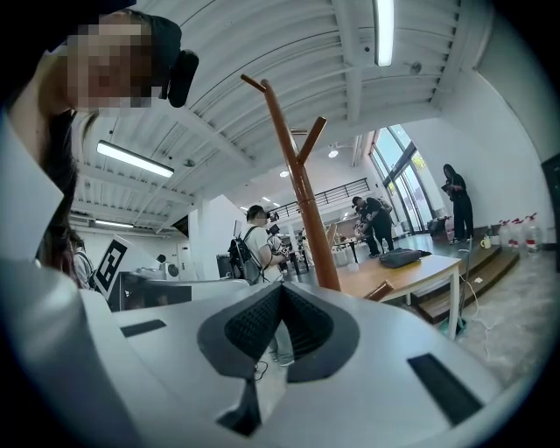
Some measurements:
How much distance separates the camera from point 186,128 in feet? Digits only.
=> 4.4
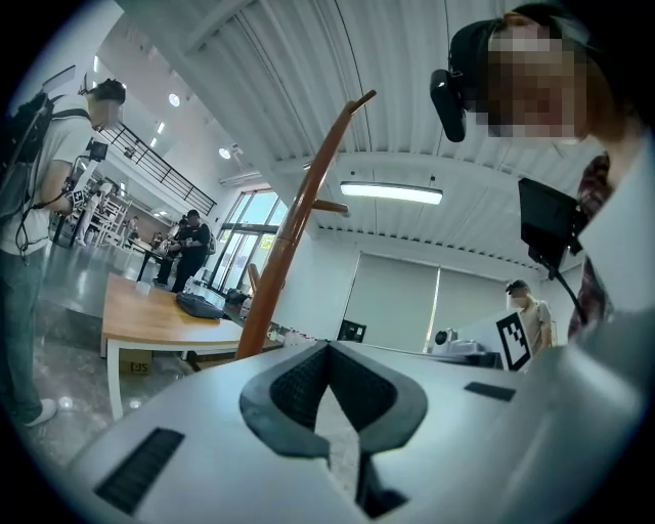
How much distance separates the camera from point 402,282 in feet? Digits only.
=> 10.2
